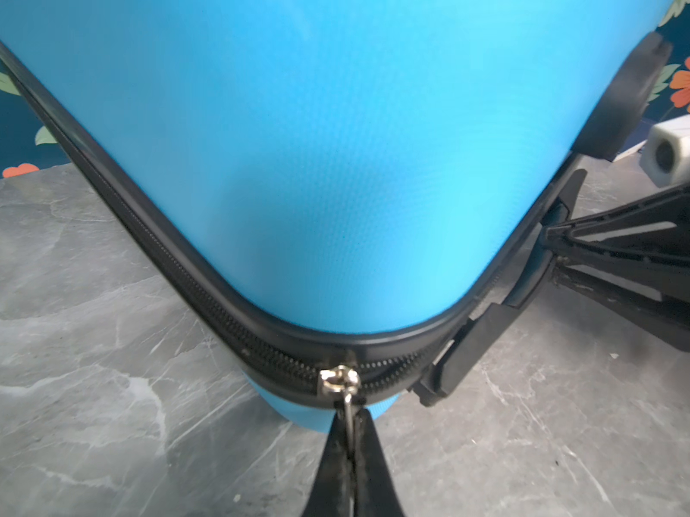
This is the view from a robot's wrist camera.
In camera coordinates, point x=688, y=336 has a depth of 13.4 centimetres.
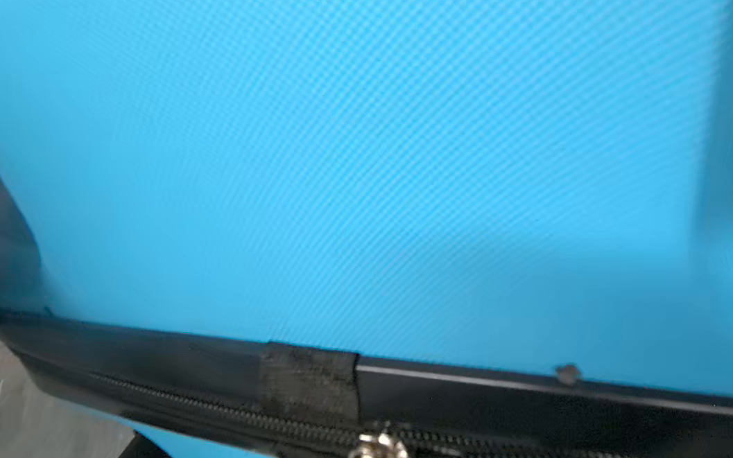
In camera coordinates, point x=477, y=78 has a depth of 7.0 centimetres.
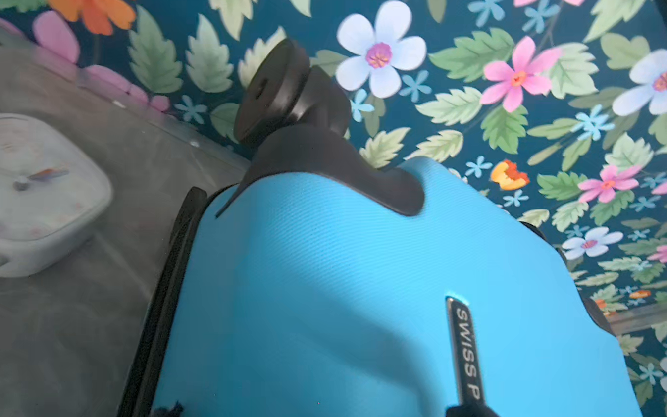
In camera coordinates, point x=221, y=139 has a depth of 41.0 centimetres.
